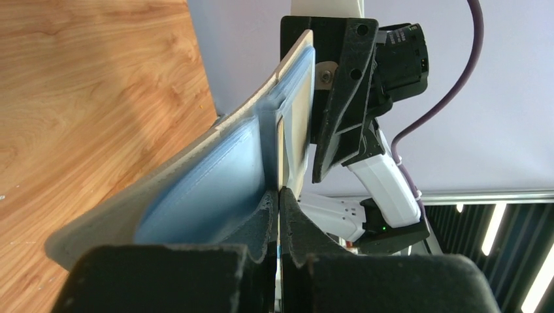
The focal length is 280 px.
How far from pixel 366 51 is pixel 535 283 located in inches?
137.33

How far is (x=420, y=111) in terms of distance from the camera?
2.226ft

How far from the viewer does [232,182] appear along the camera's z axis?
113 mm

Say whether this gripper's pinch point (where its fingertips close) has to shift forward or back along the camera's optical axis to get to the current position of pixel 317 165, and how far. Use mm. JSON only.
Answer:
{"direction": "forward", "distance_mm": 25}

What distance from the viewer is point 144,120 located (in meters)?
0.43

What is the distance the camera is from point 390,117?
0.69m

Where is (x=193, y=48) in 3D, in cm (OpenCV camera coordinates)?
(-18.7, -23.5, 59.4)

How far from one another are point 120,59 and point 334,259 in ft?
1.44

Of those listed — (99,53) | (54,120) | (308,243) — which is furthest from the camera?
(99,53)

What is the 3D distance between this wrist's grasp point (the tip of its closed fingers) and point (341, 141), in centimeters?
9.1

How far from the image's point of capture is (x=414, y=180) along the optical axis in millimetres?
788

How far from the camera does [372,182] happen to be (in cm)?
40.6

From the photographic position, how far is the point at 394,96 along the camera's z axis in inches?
11.93

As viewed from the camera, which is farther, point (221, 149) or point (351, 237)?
point (351, 237)

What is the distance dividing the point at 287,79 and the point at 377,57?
0.582ft

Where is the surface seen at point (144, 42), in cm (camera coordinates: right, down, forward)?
(-21.3, -18.0, 43.2)

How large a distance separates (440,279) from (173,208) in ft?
0.26

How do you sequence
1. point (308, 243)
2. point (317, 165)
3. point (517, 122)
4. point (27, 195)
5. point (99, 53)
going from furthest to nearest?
1. point (517, 122)
2. point (99, 53)
3. point (27, 195)
4. point (317, 165)
5. point (308, 243)

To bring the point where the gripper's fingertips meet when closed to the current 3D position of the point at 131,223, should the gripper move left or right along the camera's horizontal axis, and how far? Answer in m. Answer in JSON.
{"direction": "left", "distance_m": 0.044}

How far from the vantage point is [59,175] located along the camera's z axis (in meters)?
0.29

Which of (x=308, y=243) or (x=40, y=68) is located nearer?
(x=308, y=243)

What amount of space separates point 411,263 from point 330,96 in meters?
0.17

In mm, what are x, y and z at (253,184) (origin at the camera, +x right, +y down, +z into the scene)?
(-13, 11, 125)

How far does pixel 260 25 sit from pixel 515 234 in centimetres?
338.3

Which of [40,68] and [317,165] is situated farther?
[40,68]

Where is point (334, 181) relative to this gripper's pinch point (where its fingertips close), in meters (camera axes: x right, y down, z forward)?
(0.150, 0.045, 0.646)

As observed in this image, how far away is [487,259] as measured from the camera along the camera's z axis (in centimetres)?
324.4
